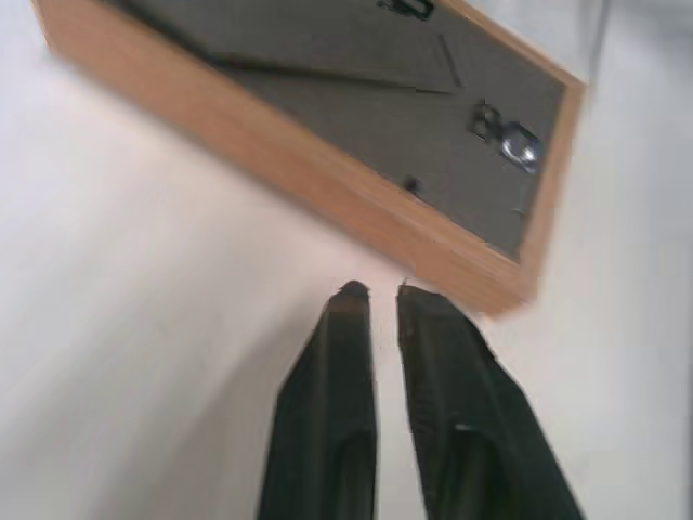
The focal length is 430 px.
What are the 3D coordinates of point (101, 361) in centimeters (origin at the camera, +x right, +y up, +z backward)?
(-6.4, -2.6, -11.1)

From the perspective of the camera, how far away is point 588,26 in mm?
278

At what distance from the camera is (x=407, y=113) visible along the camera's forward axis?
0.150 meters

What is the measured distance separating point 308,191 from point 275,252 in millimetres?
24

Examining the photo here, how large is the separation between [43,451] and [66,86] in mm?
114

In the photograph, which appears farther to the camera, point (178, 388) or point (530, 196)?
point (530, 196)

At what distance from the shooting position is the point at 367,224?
0.143 metres

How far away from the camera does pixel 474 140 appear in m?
0.159

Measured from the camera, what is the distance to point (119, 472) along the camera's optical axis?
0.335 feet

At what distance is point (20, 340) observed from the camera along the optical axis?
10.8 centimetres

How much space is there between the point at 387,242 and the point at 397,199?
0.018m

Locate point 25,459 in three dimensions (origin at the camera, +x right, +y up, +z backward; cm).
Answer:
(-7.5, -4.7, -9.9)

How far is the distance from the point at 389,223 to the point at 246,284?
48 millimetres

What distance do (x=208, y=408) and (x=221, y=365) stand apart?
0.039ft

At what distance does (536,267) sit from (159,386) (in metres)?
0.123

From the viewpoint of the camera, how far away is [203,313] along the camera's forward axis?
0.124 meters

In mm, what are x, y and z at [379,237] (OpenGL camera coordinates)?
(11, 8, -148)

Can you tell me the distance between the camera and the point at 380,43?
6.17 inches

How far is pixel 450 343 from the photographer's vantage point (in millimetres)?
72
